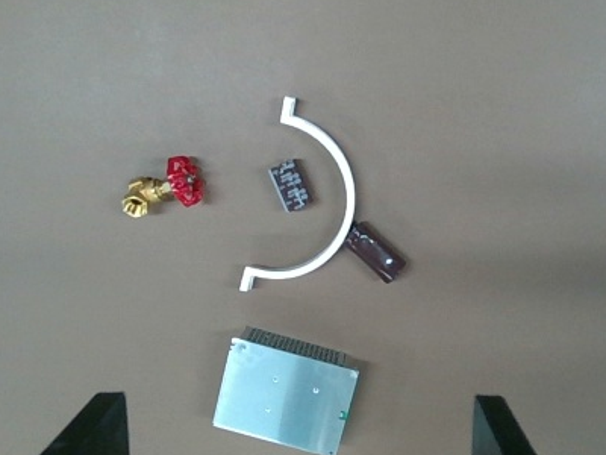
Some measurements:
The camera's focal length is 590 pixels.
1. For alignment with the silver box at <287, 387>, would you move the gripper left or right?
Left
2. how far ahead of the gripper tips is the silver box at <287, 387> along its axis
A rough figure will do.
0.41 m
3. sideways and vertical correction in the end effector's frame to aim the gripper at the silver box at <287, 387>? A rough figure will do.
0.04 m to the left; 0.16 m down
